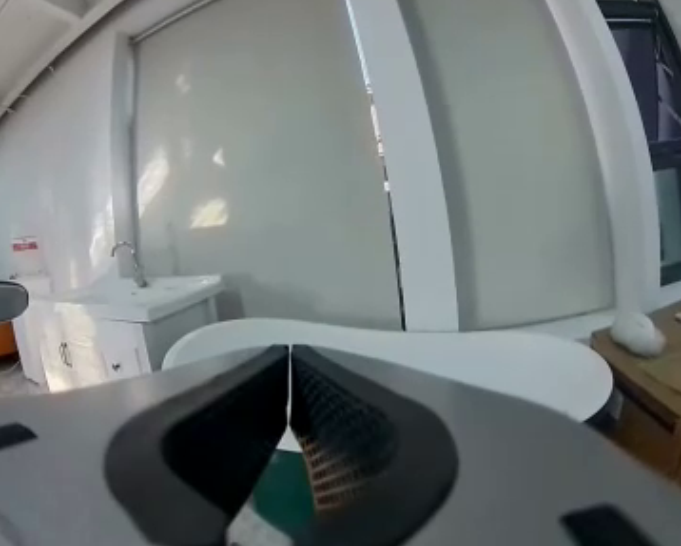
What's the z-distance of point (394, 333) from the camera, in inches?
Somewhere near 46.4in.

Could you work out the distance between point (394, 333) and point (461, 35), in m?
It's about 1.371m.

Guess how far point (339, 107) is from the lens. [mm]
1216mm, roughly.

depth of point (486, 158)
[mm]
1154mm or so.

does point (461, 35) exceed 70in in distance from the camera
Nope

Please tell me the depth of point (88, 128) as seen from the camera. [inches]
About 52.9in from the camera.

